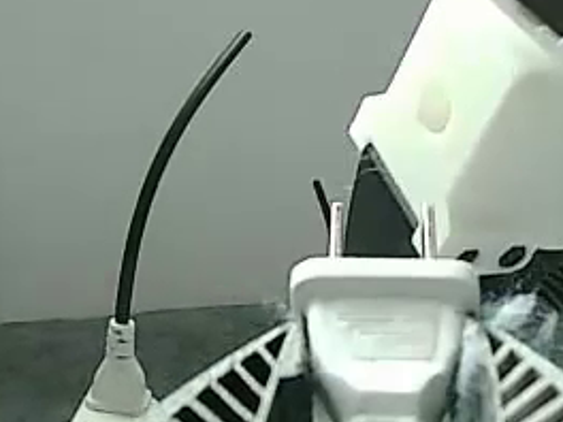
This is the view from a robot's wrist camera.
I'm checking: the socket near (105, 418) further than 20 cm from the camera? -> yes
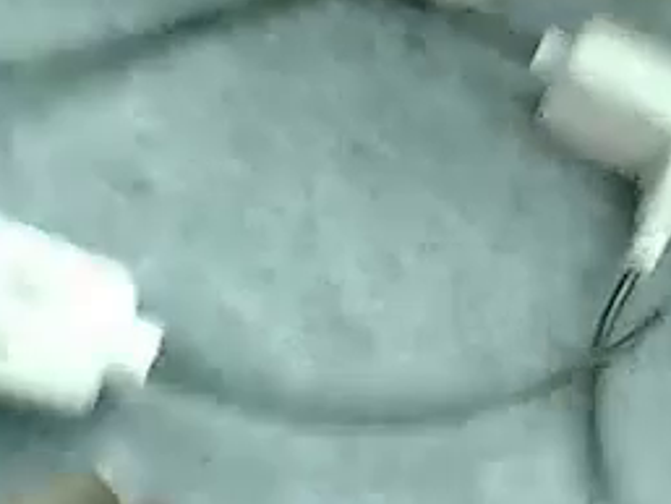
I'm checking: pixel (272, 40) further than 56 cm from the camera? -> no
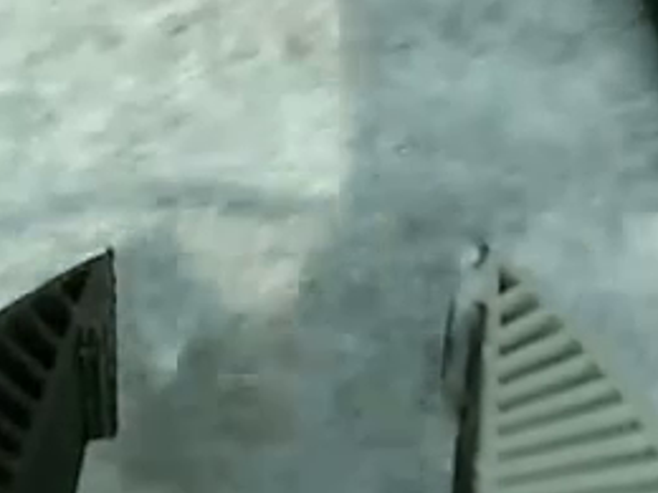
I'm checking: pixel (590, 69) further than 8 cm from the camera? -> yes
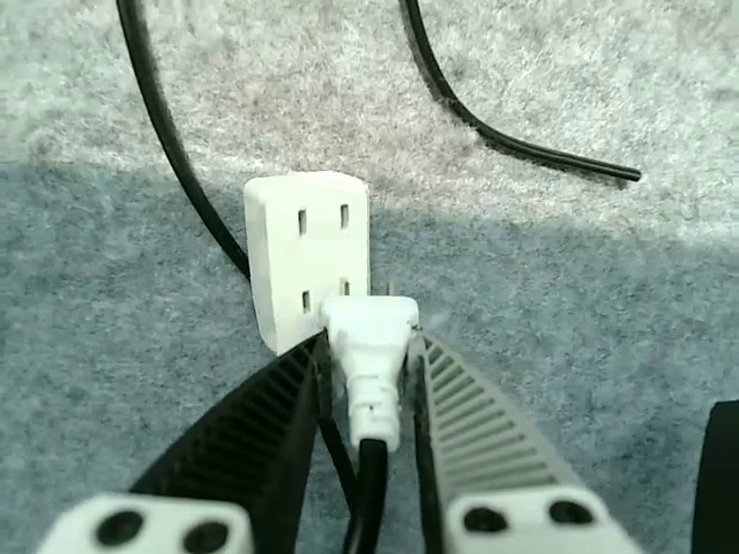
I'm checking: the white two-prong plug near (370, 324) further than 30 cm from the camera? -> no
